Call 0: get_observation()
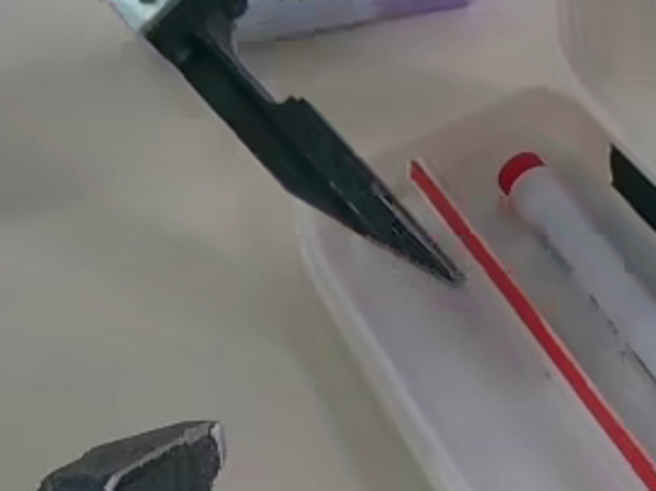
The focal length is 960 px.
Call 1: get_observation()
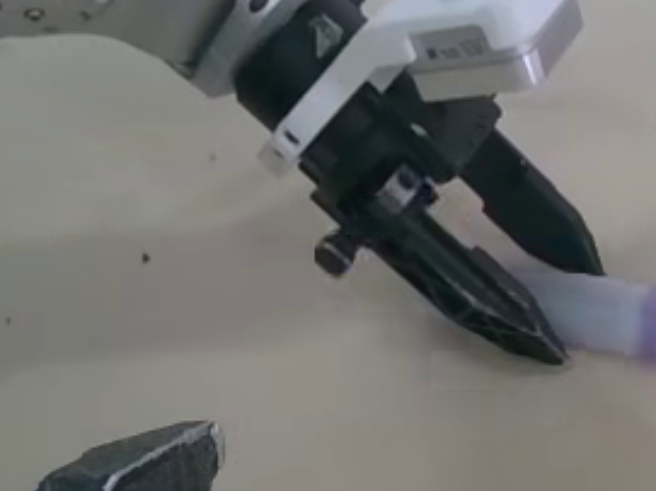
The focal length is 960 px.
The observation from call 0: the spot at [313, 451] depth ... 224 millimetres.
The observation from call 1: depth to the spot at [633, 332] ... 304 millimetres.
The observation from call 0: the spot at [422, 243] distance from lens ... 221 millimetres.
